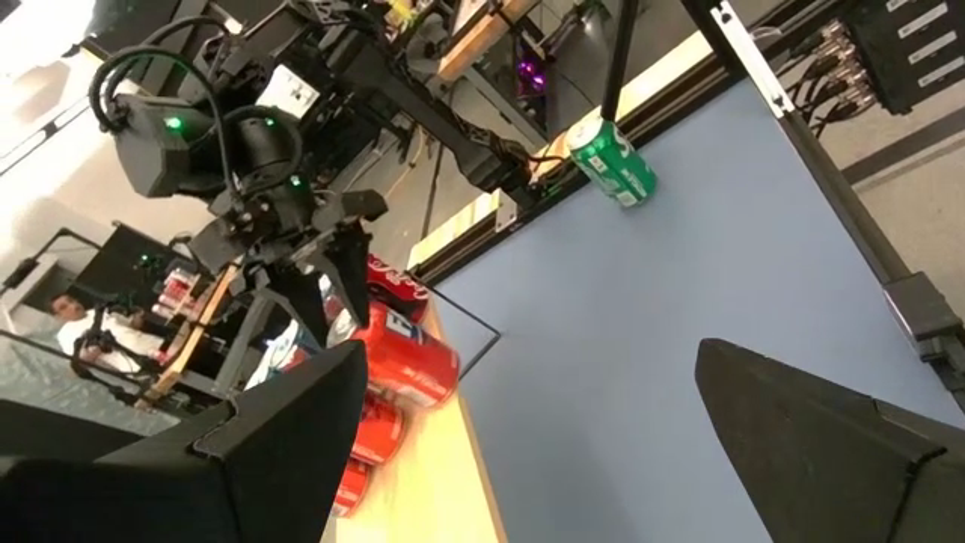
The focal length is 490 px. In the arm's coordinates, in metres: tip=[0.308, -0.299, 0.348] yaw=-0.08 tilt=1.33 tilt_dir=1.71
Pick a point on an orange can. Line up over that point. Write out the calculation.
Orange can: pixel (377, 444)
Spot straight below the gripper: below the picture
Gap right in the picture ~ -0.338 m
Gap up in the picture ~ 0.217 m
Picture right, in the arm's axes = (cos(yaw), sin(yaw)) = (cos(-0.08), sin(-0.08)) = (0.997, -0.080)
Picture up, in the arm's axes = (-sin(yaw), cos(yaw)) = (0.080, 0.997)
Move = gap right * picture right + gap up * picture up = -0.338 * (0.997, -0.080) + 0.217 * (0.080, 0.997) = (-0.320, 0.243) m
Goal = tip + move = (0.308, -0.299) + (-0.320, 0.243) = (-0.012, -0.056) m
Distance to move = sqrt((-0.320)**2 + 0.243**2) = 0.402 m
Already lined up (within 0.02 m)? 0.402 >= 0.02, so no
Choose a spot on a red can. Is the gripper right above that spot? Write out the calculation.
Red can: pixel (413, 362)
Spot straight below the gripper: below the picture
Gap right in the picture ~ -0.238 m
Gap up in the picture ~ 0.240 m
Picture right, in the arm's axes = (cos(yaw), sin(yaw)) = (cos(-0.08), sin(-0.08)) = (0.997, -0.080)
Picture up, in the arm's axes = (-sin(yaw), cos(yaw)) = (0.080, 0.997)
Move = gap right * picture right + gap up * picture up = -0.238 * (0.997, -0.080) + 0.240 * (0.080, 0.997) = (-0.218, 0.258) m
Goal = tip + move = (0.308, -0.299) + (-0.218, 0.258) = (0.090, -0.041) m
Distance to move = sqrt((-0.218)**2 + 0.258**2) = 0.338 m
Lined up (within 0.02 m)? 0.338 >= 0.02, so no
